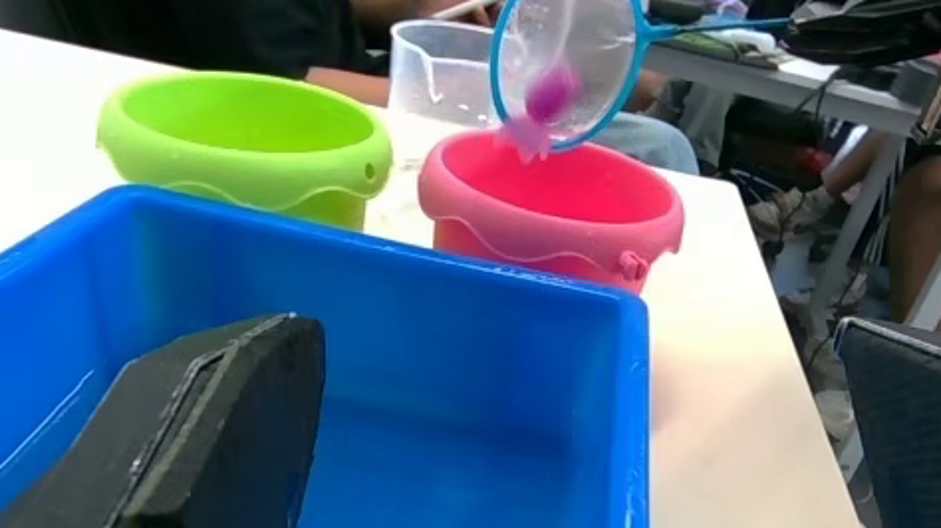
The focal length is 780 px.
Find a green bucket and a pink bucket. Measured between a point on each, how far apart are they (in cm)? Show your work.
Green bucket: at (185, 114), depth ≈ 35.1 cm
Pink bucket: at (604, 199), depth ≈ 35.4 cm
Difference across the image ≈ 19.4 cm
Depth difference = 35.4 − 35.1 = 0.3 cm
Total distance = √(difference across the image² + depth difference²) = √(19.4² + 0.3²) = 19.4 cm
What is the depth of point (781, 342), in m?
0.41
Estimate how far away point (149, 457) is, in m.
0.06
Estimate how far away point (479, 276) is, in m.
0.27
